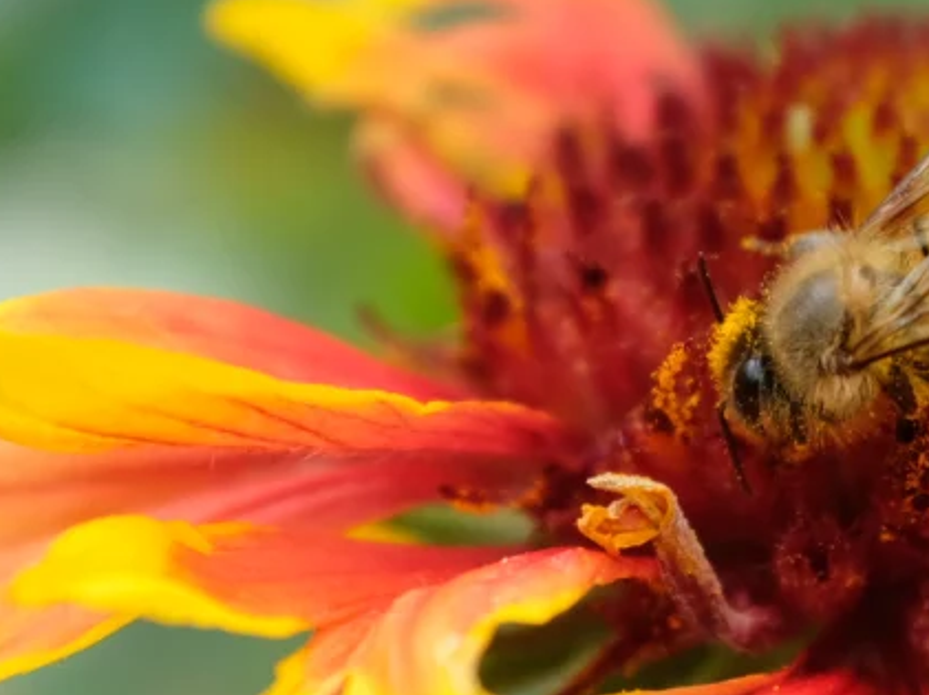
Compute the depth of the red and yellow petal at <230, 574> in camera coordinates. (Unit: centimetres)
6.4 cm.
